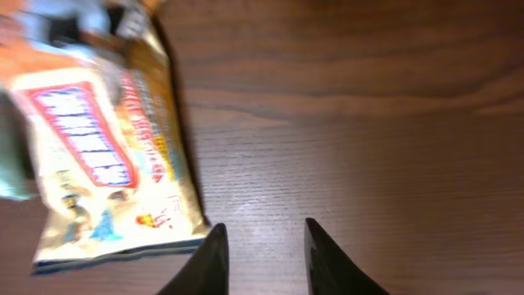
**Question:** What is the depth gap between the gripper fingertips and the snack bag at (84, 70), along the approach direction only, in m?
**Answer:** 0.080

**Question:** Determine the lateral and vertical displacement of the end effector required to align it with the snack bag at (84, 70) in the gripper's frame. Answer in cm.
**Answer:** 9.9 to the left and 4.9 up

